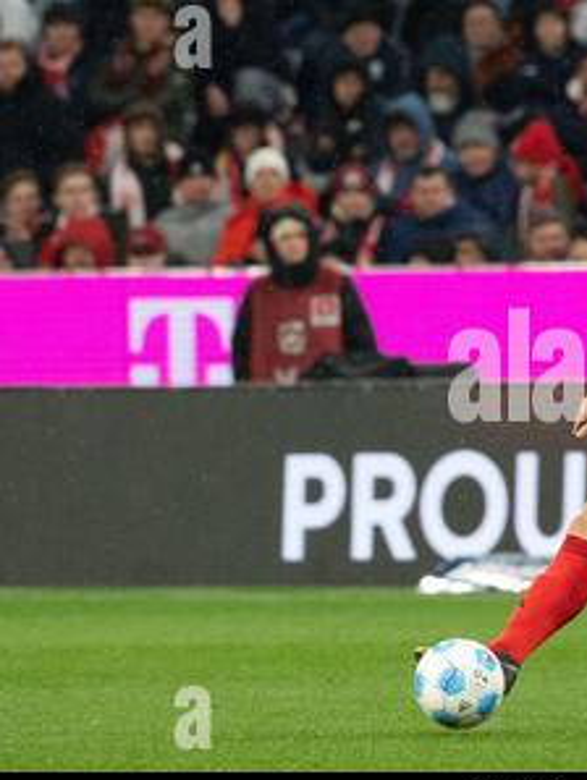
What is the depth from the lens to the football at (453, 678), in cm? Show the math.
Opposite edges: (412, 682), (506, 682)
True span across the line of sight ≈ 30.7 cm
Apparent span = 506 - 412 = 94 px
Focal length ≈ 3240 px
Distance from the camera = focal length × true span / apparent span = 3240 × 30.7 / 94 = 1058.2 cm
